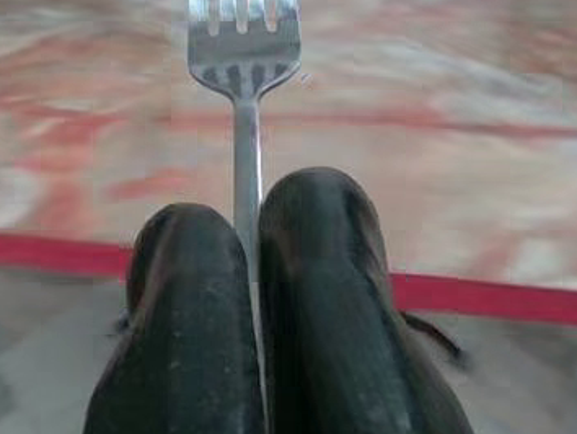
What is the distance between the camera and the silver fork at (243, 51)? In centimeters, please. 13.5
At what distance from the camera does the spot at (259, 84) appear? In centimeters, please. 13.0
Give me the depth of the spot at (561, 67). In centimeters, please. 49.9
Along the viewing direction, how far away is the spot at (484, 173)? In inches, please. 14.1
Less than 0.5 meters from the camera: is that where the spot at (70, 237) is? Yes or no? Yes.
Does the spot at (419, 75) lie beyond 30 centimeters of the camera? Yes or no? Yes.
